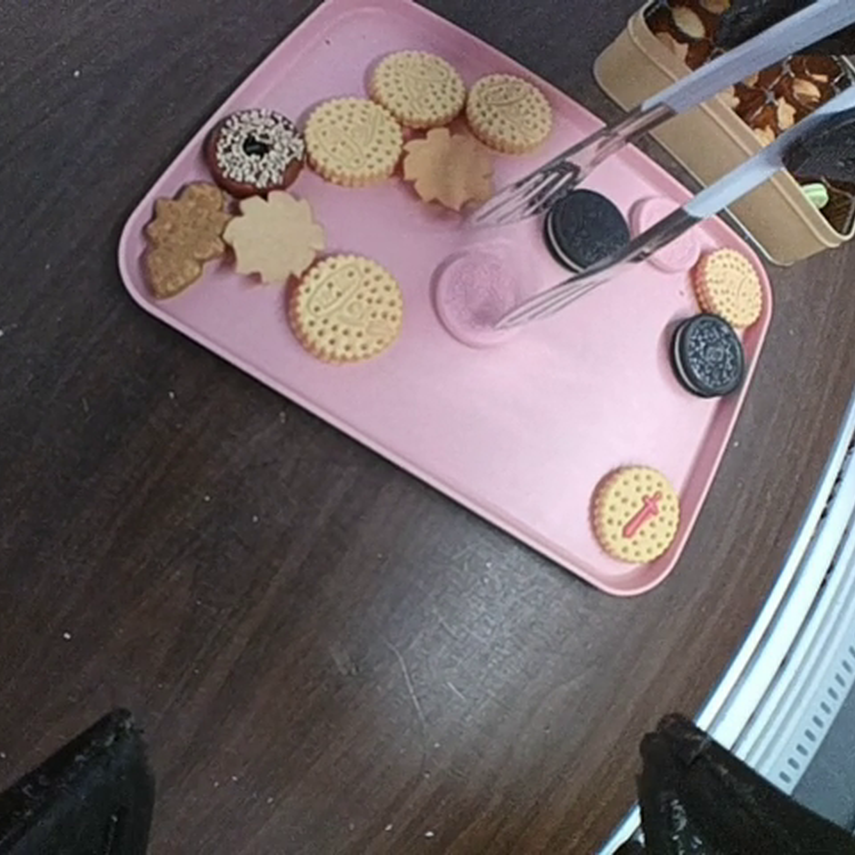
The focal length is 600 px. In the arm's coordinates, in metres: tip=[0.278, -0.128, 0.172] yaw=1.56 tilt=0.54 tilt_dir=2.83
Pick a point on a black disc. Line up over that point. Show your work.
Black disc: at (585, 227)
Spot straight below the gripper: (330, 599)
Error right in the image ≈ 0.123 m
Error up in the image ≈ 0.178 m
Image right, in the arm's axes = (cos(yaw), sin(yaw)) = (cos(1.56), sin(1.56)) = (0.011, 1.000)
Image up, in the arm's axes = (-sin(yaw), cos(yaw)) = (-1.000, 0.011)
Move = error right · image right + error up · image up = 0.123 · (0.011, 1.000) + 0.178 · (-1.000, 0.011) = (-0.177, 0.125) m
Goal = tip + move = (0.278, -0.128) + (-0.177, 0.125) = (0.101, -0.003) m
Length of the move = √((-0.177)² + 0.125²) = 0.217 m
Lined up before moving (within 0.02 m)? 0.217 ≥ 0.02, so no
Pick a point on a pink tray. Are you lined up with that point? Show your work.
Pink tray: at (513, 426)
Spot straight below the gripper: (330, 599)
Error right in the image ≈ 0.084 m
Error up in the image ≈ 0.078 m
Image right, in the arm's axes = (cos(yaw), sin(yaw)) = (cos(1.56), sin(1.56)) = (0.011, 1.000)
Image up, in the arm's axes = (-sin(yaw), cos(yaw)) = (-1.000, 0.011)
Move = error right · image right + error up · image up = 0.084 · (0.011, 1.000) + 0.078 · (-1.000, 0.011) = (-0.077, 0.085) m
Goal = tip + move = (0.278, -0.128) + (-0.077, 0.085) = (0.201, -0.043) m
Length of the move = √((-0.077)² + 0.085²) = 0.115 m
Lined up (within 0.02 m)? 0.115 ≥ 0.02, so no
